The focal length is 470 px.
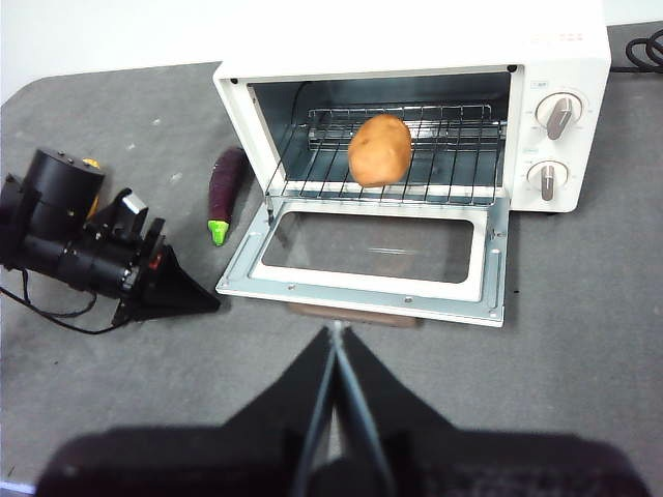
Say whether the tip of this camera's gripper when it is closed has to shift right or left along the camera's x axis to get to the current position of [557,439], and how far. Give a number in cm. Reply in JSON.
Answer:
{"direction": "right", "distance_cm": 2.7}

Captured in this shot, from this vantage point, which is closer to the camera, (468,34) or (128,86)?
(468,34)

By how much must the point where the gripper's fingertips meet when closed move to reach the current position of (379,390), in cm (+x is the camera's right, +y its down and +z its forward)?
(0.8, 0.2, -4.2)

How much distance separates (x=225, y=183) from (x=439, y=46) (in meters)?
0.336

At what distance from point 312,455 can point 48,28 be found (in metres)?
1.129

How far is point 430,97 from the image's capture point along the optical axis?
62.1cm

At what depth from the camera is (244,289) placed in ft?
1.598

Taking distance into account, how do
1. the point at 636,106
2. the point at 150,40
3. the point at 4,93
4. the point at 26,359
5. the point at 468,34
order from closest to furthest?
the point at 468,34, the point at 26,359, the point at 636,106, the point at 150,40, the point at 4,93

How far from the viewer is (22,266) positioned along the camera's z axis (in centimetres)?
43.1

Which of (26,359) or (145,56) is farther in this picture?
(145,56)

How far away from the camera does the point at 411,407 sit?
3.41 inches

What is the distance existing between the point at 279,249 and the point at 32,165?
0.873ft

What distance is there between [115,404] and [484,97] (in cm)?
55.6

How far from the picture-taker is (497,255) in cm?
45.8

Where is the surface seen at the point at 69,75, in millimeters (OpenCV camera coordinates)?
(-582, -372, 1012)

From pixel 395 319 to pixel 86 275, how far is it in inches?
11.79

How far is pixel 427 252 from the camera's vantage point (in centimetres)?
53.1

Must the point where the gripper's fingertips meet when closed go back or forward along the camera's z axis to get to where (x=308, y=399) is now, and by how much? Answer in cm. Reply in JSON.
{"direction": "back", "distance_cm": 4.6}

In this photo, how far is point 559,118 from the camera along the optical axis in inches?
15.80

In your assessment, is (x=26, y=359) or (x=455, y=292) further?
(x=26, y=359)

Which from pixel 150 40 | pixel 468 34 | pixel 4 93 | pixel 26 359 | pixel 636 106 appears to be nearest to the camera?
pixel 468 34

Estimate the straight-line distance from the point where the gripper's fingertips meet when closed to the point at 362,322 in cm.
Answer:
36.0

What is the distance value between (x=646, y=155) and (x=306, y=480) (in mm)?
626

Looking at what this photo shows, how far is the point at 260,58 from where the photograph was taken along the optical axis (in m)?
0.467

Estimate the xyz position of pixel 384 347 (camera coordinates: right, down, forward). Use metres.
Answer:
(0.045, 0.100, 0.465)

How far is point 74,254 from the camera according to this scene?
428 millimetres

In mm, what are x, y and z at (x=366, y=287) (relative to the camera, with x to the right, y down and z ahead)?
(26, 40, 462)
